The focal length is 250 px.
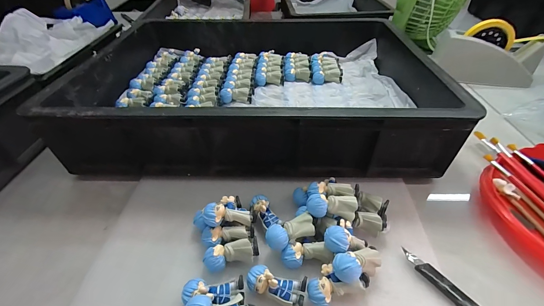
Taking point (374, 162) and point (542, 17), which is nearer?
point (374, 162)

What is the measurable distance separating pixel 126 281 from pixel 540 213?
1.740ft

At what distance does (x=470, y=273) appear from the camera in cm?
28.4

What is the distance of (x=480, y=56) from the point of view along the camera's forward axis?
0.587 meters

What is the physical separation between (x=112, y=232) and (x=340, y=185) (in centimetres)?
29.9

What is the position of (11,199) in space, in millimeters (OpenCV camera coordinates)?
(-384, 69, 373)

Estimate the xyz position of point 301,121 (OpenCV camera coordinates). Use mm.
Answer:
(38, -40, 315)

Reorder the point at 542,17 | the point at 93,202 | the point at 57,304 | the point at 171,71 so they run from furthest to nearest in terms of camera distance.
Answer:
the point at 542,17, the point at 171,71, the point at 93,202, the point at 57,304

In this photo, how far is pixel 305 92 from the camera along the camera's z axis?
1.704 feet

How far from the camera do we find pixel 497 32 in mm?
561

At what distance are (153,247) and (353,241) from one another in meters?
0.240

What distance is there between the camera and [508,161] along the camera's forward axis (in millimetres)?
391

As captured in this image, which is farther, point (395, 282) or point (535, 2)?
point (535, 2)

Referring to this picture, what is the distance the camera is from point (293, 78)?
55.4cm

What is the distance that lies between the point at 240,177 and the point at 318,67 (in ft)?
1.042

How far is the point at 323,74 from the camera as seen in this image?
1.771 ft

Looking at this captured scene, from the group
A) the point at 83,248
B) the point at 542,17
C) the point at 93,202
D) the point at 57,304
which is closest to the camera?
the point at 57,304

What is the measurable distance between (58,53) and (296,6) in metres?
0.859

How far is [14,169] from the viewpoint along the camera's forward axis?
0.400 m

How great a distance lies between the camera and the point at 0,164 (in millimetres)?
377

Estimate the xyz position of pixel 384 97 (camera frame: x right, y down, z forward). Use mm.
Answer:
(227, -112, 502)

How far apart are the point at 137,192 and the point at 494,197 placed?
0.503 metres

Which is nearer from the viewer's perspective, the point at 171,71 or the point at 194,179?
the point at 194,179
